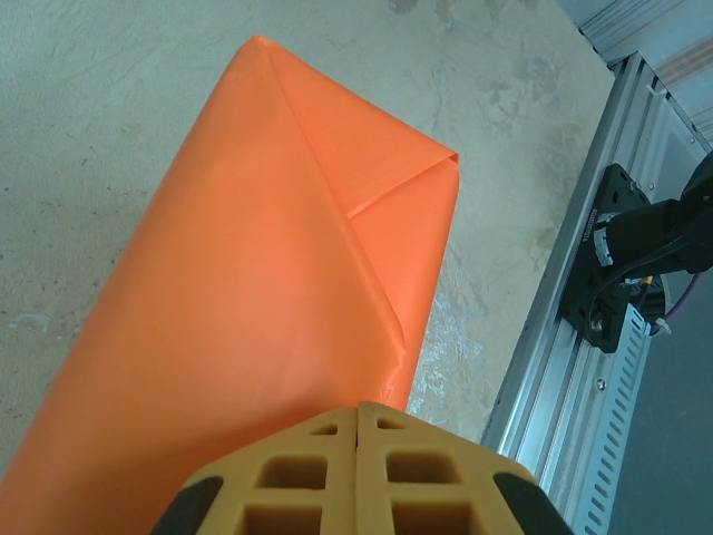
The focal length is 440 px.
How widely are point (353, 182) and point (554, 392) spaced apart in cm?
31.3

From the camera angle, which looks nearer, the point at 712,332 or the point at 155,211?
the point at 155,211

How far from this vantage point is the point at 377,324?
0.096 metres

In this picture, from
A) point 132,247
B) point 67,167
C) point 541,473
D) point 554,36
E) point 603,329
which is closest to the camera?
point 132,247

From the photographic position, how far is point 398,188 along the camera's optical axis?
0.369 feet

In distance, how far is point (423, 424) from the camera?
3.16 inches

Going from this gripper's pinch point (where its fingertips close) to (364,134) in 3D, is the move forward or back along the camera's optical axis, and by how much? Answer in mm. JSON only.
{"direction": "forward", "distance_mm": 18}

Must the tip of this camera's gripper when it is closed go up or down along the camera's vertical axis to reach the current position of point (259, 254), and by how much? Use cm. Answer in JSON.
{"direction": "up", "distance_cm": 3.6}

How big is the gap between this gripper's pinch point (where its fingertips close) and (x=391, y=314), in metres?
0.025

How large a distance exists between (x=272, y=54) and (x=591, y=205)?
40.5cm

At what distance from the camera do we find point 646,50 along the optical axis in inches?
21.69

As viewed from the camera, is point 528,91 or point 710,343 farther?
point 710,343

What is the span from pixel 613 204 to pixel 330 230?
0.429 meters

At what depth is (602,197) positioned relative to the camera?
424 millimetres

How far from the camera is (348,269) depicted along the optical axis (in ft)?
0.316

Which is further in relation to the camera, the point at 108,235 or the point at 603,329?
the point at 603,329

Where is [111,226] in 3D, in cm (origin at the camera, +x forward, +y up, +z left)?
(21.9, 1.9, 12.2)

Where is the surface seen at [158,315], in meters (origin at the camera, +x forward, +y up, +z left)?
(0.081, -0.010, 0.036)

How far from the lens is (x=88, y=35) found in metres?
0.233

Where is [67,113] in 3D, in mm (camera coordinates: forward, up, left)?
(220, 77, 146)

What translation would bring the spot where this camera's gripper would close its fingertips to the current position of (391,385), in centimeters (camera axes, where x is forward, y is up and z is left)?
(0.1, 0.8, -0.8)

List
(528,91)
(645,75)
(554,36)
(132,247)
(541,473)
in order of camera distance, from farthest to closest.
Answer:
(645,75) > (554,36) > (528,91) > (541,473) > (132,247)

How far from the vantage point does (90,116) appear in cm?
22.5

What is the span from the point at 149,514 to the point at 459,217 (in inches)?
11.74

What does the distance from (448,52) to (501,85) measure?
64mm

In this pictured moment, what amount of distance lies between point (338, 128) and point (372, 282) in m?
0.041

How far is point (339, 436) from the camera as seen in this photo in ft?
0.249
